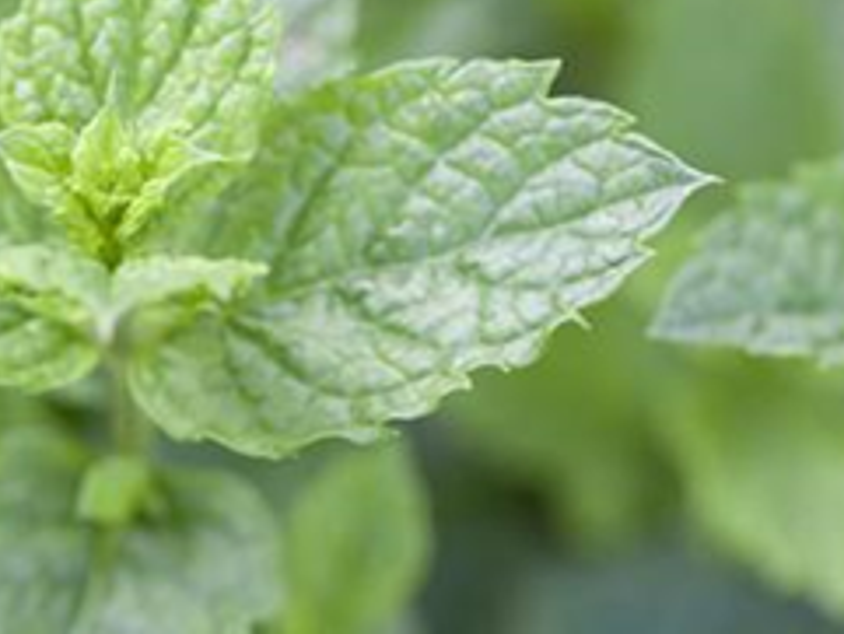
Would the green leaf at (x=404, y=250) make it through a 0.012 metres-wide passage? nope
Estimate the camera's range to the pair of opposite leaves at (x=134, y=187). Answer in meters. 0.285
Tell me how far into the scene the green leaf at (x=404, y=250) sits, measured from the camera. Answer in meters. 0.288
